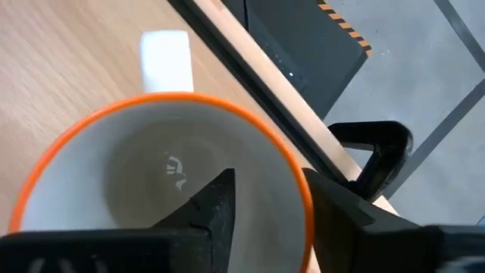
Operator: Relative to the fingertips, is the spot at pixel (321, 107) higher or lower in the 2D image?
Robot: Higher.
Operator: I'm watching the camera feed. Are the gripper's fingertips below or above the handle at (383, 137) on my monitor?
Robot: Below.
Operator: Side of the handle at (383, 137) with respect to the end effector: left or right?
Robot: Right.
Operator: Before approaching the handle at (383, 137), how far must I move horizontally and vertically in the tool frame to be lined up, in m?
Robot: Right by 0.116m; down by 0.024m.
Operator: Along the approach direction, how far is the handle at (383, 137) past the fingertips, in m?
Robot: 0.116m.
